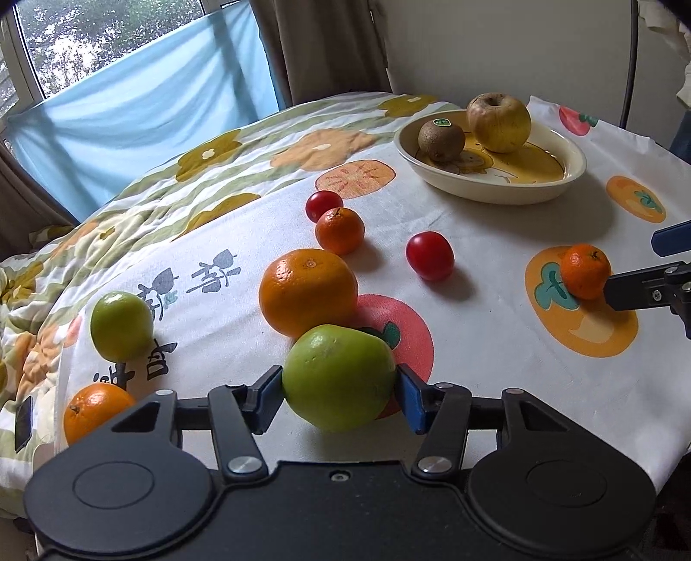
[request] How far does the camera sit from the large orange @ x=307, y=291 (centimeters)?
[reply] 17.0 centimeters
[request] How far into the scene is the small mandarin @ x=585, y=276, counting from the camera (centimeters)?
[reply] 15.8 centimeters
[request] In this image, is the cream dish @ x=488, y=194 over 50 centimeters away from the camera?
[reply] Nope
[request] Camera-to-smaller green fruit @ x=122, y=324 range (centimeters)?
[reply] 19.7 centimeters
[request] Give me the depth of the spot at x=338, y=55. Answer in centimeters.
[reply] 118.2 centimeters
[request] the spot at x=511, y=188 further from lens than the green apple @ x=339, y=378
[reply] Yep
[request] Determine the distance from the large orange @ x=307, y=291 to the small mandarin @ x=585, y=276. Answer in centimeters.
[reply] 17.1 centimeters
[request] closest to cam between the spot at x=212, y=51 and the spot at x=112, y=213?
[reply] The spot at x=112, y=213
